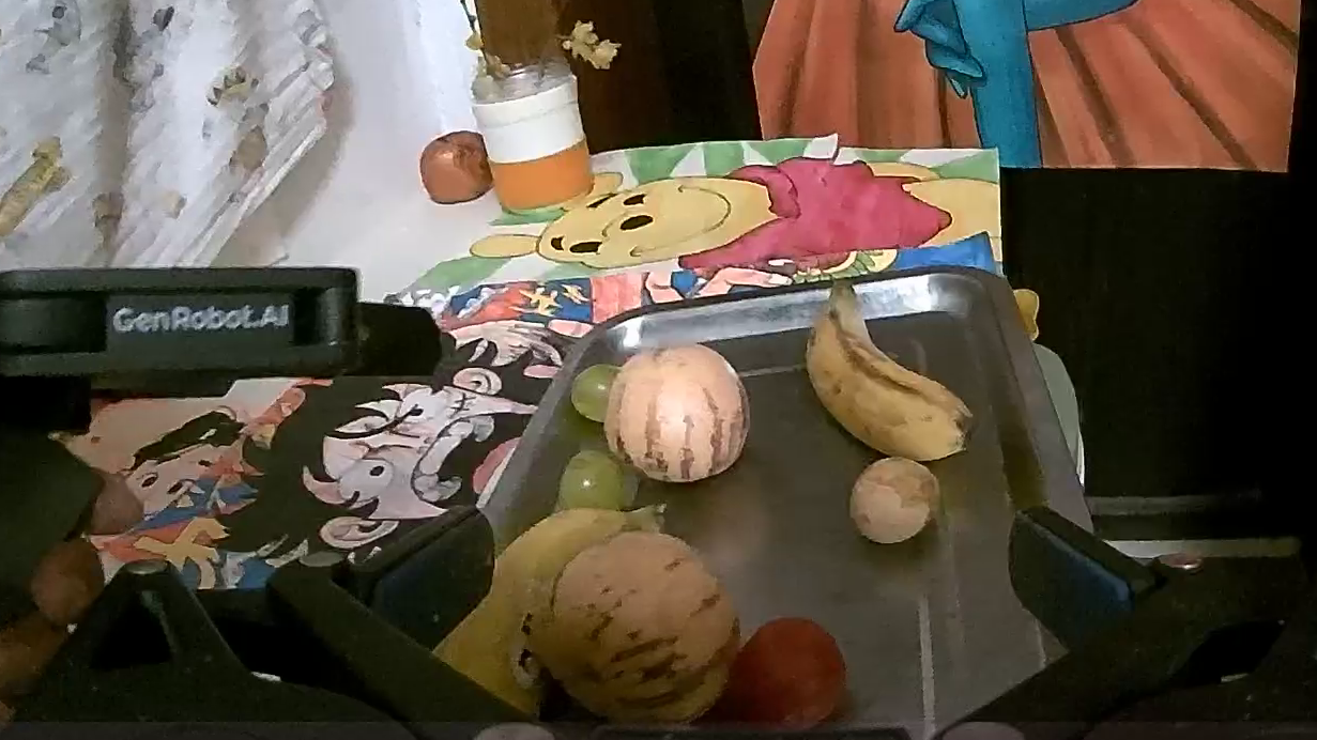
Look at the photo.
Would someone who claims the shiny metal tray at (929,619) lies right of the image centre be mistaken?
no
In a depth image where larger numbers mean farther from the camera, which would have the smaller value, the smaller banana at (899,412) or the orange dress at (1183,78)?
the smaller banana
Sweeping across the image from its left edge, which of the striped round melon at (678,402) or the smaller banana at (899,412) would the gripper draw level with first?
the striped round melon
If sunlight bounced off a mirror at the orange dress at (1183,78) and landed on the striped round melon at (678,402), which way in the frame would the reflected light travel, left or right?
left
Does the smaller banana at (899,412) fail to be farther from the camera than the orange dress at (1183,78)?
yes
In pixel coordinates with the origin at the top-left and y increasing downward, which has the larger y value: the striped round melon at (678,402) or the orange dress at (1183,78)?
the striped round melon
